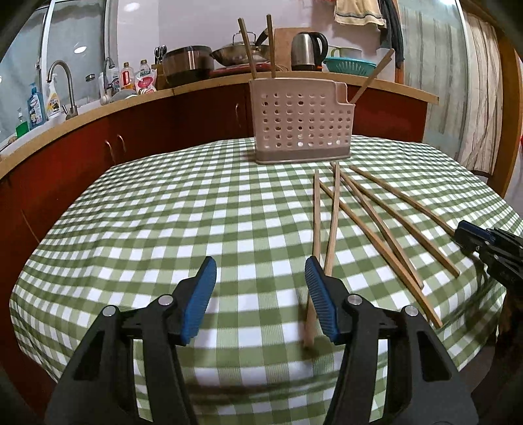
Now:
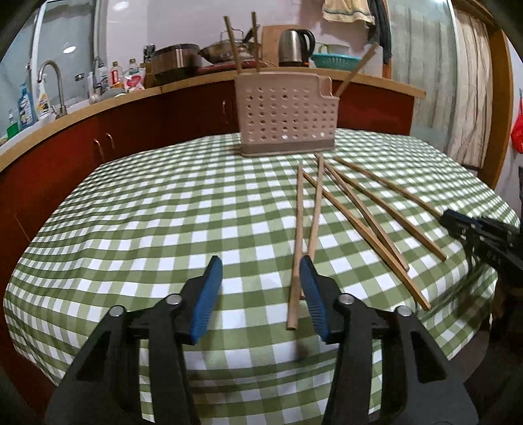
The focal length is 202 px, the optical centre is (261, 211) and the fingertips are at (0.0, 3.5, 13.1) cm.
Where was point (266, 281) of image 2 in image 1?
[283, 297]
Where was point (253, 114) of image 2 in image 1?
[268, 120]
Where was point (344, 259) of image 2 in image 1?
[361, 276]
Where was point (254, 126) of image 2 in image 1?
[269, 132]
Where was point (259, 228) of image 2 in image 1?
[276, 241]
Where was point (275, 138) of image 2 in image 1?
[290, 145]
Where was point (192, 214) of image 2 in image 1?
[206, 224]
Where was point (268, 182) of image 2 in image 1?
[284, 192]
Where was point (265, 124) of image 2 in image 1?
[281, 130]
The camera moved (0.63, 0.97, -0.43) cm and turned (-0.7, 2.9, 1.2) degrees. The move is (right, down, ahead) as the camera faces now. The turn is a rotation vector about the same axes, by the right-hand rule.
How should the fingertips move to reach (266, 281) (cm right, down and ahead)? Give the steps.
Same point in image 1: (283, 297)
Lens distortion: too large to triangulate
Estimated depth ≈ 14.4 cm
Right of the camera ≈ 0.4 cm
Down from the camera ≈ 5.2 cm
From the fingertips = (right, down, depth) - fingertips = (0.4, 5.2, 14.4) - (0.0, 3.5, 13.1) = (0.4, 1.7, 1.3) cm
Between the fingers? no
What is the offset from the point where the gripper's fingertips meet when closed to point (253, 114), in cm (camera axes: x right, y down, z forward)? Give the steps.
Same point in image 1: (268, 120)
Lens distortion: small
With the camera's turn undone = (268, 120) rotated by (0.7, -2.9, -1.2) degrees = (256, 117)
Shift in x = 256 - 253 = 3 px, too small to triangulate
Estimated depth ≈ 30.2 cm
Right of the camera ≈ -1.4 cm
Down from the camera ≈ -15.7 cm
From the fingertips = (right, down, depth) - fingertips = (-1.4, -15.7, 30.2) - (0.0, 3.5, 13.1) = (-1.4, -19.2, 17.1) cm
Between the fingers? no
